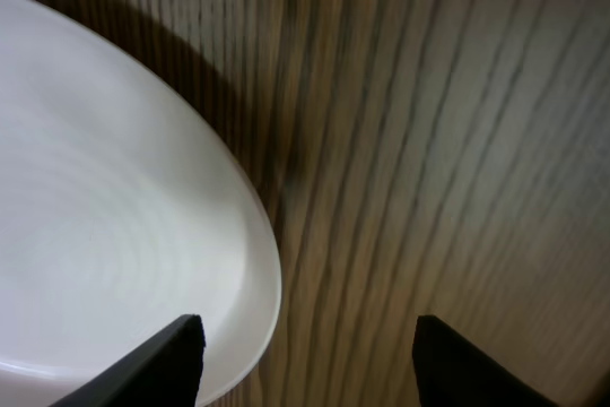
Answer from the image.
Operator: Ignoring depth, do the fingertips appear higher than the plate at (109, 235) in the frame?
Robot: no
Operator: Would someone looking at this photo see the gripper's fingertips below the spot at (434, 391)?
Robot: no
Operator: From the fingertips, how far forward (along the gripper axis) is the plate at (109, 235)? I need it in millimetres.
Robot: 52 mm
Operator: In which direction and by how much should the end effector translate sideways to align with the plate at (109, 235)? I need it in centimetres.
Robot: left 7.6 cm
